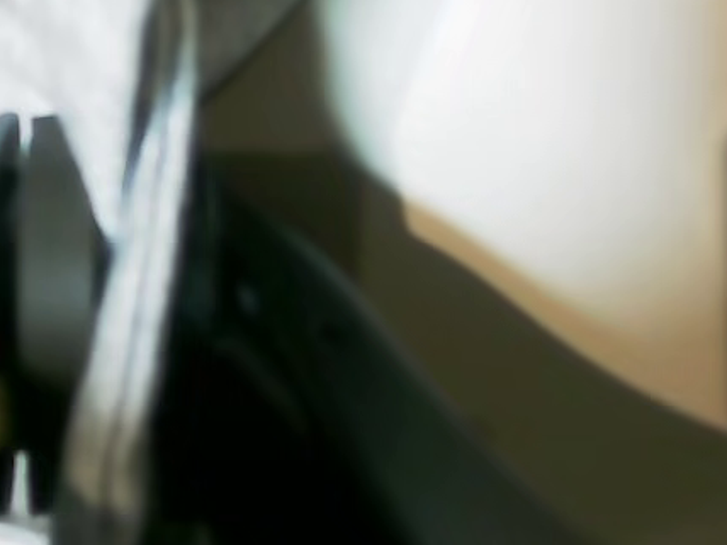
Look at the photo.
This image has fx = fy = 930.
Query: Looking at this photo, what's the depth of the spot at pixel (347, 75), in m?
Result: 0.106 m.
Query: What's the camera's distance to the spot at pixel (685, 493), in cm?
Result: 11.2 cm.
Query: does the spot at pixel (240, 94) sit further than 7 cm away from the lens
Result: Yes.
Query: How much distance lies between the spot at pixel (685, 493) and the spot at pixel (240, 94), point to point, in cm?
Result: 6.5 cm.
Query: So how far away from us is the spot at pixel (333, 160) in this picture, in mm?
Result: 109 mm.
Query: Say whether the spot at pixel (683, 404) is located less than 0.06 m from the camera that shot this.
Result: No.
